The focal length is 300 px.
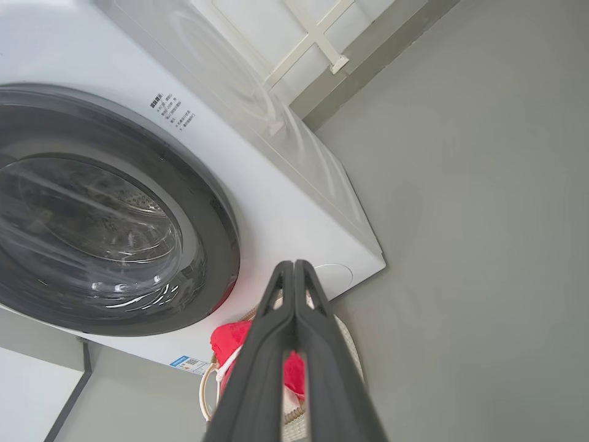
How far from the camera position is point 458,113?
2.415 feet

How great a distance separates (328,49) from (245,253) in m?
0.998

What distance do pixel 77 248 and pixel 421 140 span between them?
0.800 m

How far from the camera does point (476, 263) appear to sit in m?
0.499

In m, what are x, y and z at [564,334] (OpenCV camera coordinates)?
(0.340, 0.142, 0.366)

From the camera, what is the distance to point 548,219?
461 millimetres

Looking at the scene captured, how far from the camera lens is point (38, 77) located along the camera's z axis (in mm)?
333

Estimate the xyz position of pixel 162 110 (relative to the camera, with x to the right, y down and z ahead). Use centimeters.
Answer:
(-16.2, -13.5, 37.2)

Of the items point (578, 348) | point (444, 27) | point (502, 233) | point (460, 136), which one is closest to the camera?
point (578, 348)

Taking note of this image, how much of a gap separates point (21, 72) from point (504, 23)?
103.3 centimetres

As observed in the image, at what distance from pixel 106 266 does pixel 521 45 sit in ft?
3.386

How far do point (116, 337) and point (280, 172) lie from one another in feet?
1.797

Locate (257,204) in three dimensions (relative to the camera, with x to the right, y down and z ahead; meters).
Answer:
(-0.058, -0.025, 0.467)

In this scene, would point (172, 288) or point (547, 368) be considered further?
point (172, 288)

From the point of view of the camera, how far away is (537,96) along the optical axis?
23.83 inches

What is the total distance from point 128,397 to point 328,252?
113.2 centimetres

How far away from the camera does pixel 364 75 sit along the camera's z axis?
1139mm

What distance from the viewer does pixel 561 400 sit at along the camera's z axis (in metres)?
0.330

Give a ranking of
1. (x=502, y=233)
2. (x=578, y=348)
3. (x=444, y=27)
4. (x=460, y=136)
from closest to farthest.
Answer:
(x=578, y=348), (x=502, y=233), (x=460, y=136), (x=444, y=27)

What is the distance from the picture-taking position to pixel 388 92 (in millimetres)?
1023

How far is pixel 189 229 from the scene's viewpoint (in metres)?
0.463

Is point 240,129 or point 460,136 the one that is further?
point 460,136

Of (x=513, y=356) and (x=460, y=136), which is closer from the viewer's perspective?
(x=513, y=356)
